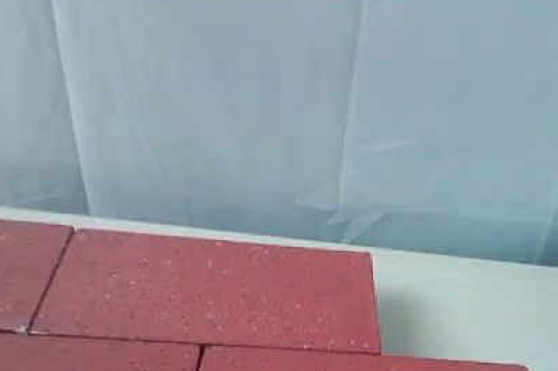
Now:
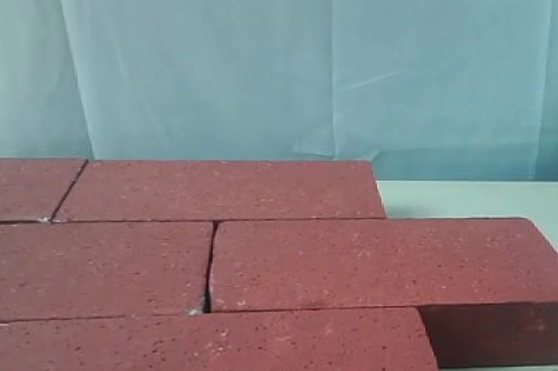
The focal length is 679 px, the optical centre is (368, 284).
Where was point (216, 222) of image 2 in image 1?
[202, 347]
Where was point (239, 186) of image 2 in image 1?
[232, 289]
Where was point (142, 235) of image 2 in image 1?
[124, 363]
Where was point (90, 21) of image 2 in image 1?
[88, 55]
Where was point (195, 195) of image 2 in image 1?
[184, 300]
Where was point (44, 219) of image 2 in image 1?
[21, 329]
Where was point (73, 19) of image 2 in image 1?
[69, 52]
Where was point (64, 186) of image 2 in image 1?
[45, 275]
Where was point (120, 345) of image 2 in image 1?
out of view
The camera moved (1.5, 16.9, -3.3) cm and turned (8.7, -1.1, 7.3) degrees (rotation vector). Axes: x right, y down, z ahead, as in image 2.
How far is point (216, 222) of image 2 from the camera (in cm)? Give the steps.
Match in image 1: (202, 347)
Lens distortion: small
With the camera's turn undone = (202, 347) rotated by (-8.7, 1.1, -7.3) degrees = (227, 473)
Disparity in y = 473 − 222 = 251 px
Pixels from centre = 473 − 284 = 189 px
Depth = (focal length × move down − pixels from centre × move ahead) ÷ disparity = (679 × 16.9 − 189 × (-3.3)) ÷ 251 = (11475.1 − (-623.7)) ÷ 251 = 12098.8 ÷ 251 = 48.2 cm
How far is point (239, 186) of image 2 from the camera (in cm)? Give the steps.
Match in image 1: (232, 289)
Lens distortion: small
With the camera's turn undone = (232, 289) rotated by (-8.7, 1.1, -7.3) degrees = (252, 409)
Disparity in y = 409 − 186 = 223 px
Pixels from centre = 409 − 284 = 125 px
Depth = (focal length × move down − pixels from centre × move ahead) ÷ disparity = (679 × 16.9 − 125 × (-3.3)) ÷ 223 = (11475.1 − (-412.5)) ÷ 223 = 11887.6 ÷ 223 = 53.3 cm
